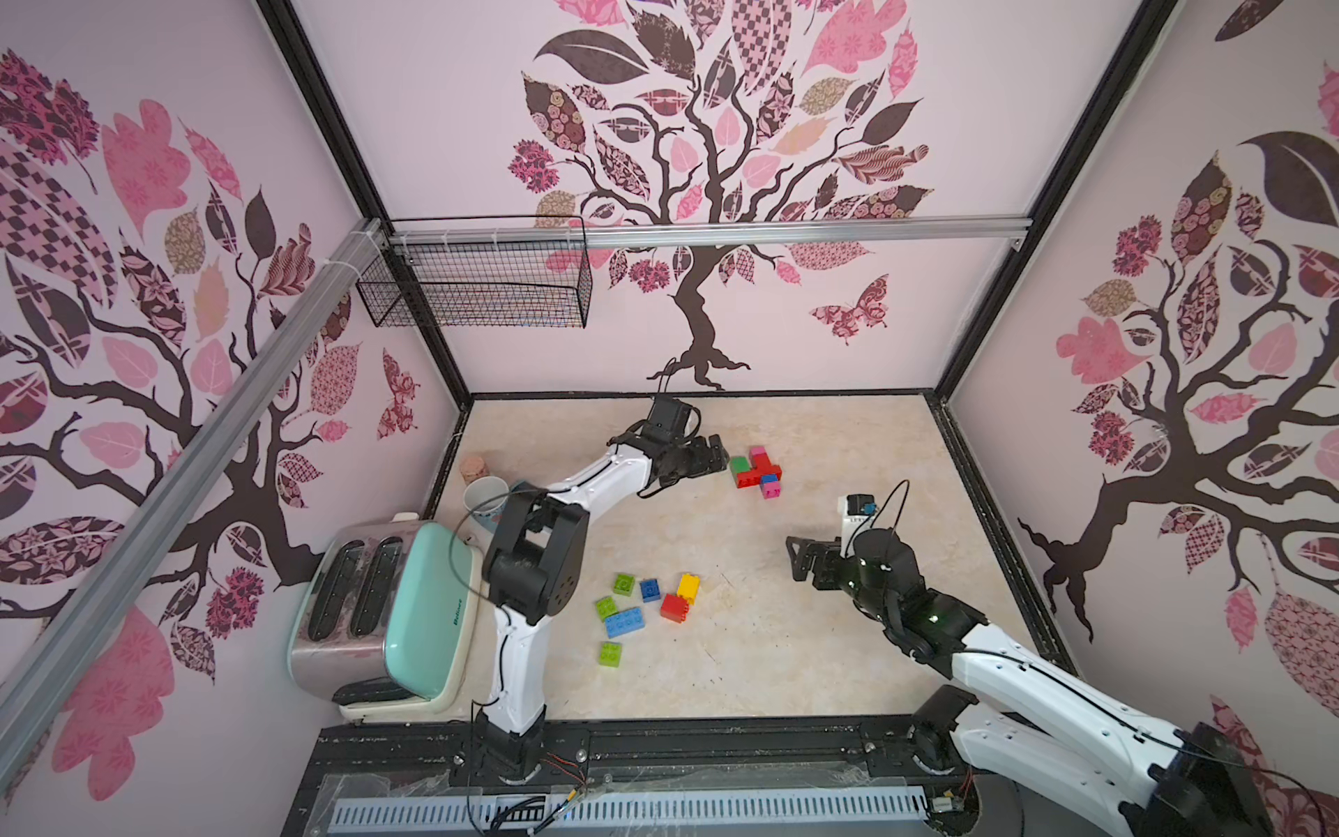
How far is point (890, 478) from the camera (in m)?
1.08
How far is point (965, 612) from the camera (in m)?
0.59
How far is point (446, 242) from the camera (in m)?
0.91
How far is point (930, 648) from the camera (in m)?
0.58
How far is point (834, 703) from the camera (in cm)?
80.5
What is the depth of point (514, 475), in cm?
109.5
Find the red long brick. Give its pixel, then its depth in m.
(745, 479), 1.056 m
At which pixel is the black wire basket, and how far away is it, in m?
(412, 285), 1.000 m
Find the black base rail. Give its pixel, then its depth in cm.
(671, 755), 76.5 cm
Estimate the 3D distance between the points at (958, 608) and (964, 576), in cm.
39.6
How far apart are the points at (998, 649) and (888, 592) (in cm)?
12.1
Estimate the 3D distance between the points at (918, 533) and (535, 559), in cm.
77.1
